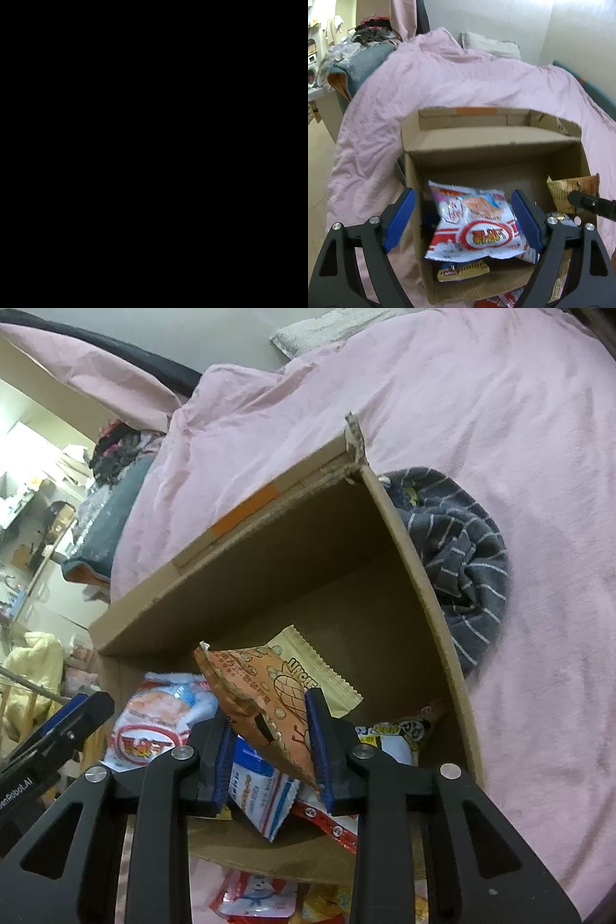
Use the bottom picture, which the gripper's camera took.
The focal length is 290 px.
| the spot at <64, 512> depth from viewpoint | 1.983 m |
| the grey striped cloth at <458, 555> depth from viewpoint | 0.182 m |
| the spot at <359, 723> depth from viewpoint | 0.200 m |
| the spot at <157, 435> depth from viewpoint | 0.707 m |
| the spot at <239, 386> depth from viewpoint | 0.663 m |
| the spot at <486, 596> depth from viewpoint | 0.170 m |
